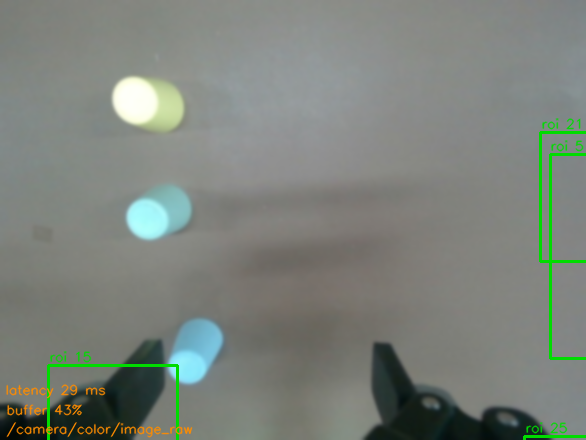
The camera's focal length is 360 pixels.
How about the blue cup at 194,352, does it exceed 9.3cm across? No
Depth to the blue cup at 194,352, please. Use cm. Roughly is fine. About 52cm
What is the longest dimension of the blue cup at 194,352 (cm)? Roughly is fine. About 10cm
